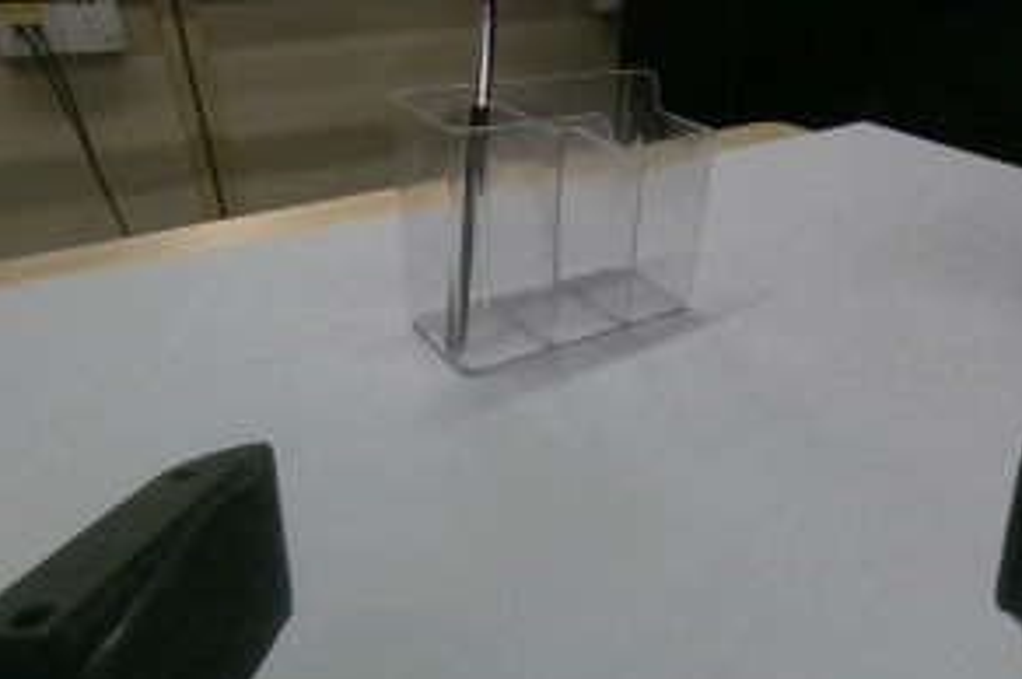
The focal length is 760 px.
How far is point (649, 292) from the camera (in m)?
0.350
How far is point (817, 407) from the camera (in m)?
0.309
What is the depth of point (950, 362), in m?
0.345
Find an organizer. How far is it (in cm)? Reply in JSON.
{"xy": [586, 208], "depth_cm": 30.4}
